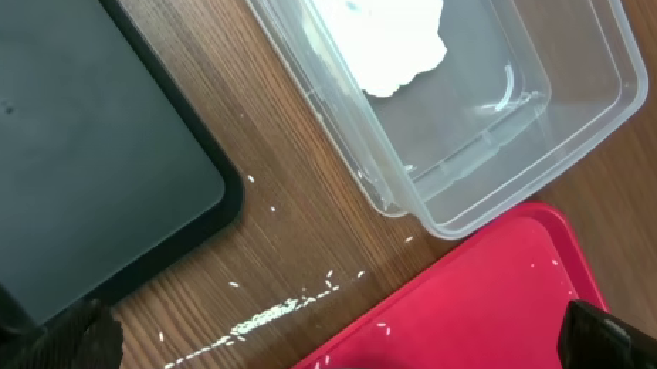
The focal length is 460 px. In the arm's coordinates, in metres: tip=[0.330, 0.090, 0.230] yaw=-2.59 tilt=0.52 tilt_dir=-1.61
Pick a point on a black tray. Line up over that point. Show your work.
Black tray: at (14, 118)
Where the gripper would land: (235, 197)
Offset right in the image ≈ -0.135 m
Offset up in the image ≈ 0.053 m
Image right, in the arm's axes = (cos(yaw), sin(yaw)) = (cos(-2.59), sin(-2.59)) = (-0.852, -0.524)
Image up, in the arm's axes = (-sin(yaw), cos(yaw)) = (0.524, -0.852)
Move = offset right × image right + offset up × image up = -0.135 × (-0.852, -0.524) + 0.053 × (0.524, -0.852) = (0.143, 0.026) m
Goal = tip + move = (0.330, 0.090) + (0.143, 0.026) = (0.473, 0.116) m
Length of the move = √(0.143² + 0.026²) = 0.145 m
Lined up to begin with (within 0.02 m)? 0.145 ≥ 0.02, so no
